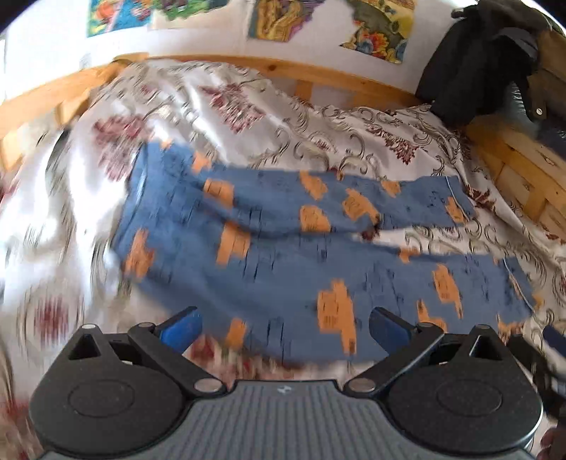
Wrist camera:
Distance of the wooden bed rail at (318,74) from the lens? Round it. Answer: 69 cm.
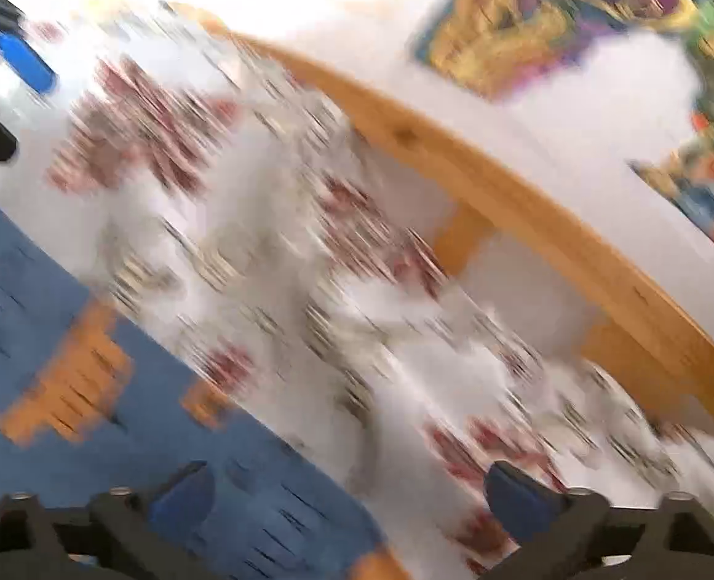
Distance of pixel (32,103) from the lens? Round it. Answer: 28 cm.
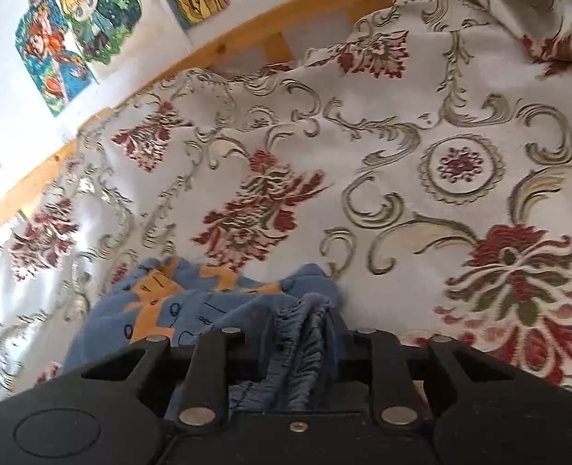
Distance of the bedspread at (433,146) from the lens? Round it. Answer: 27 cm.
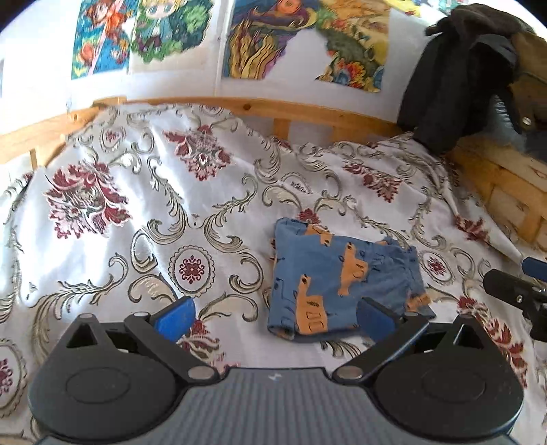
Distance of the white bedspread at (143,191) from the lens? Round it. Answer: 39 cm.
